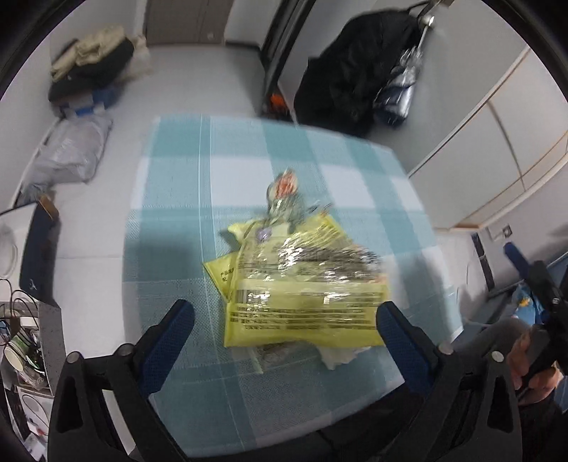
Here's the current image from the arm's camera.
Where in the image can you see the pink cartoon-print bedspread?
not in view
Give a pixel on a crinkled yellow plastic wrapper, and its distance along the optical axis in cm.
(302, 284), 15.5cm
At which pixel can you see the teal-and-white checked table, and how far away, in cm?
(170, 220), 18.3cm
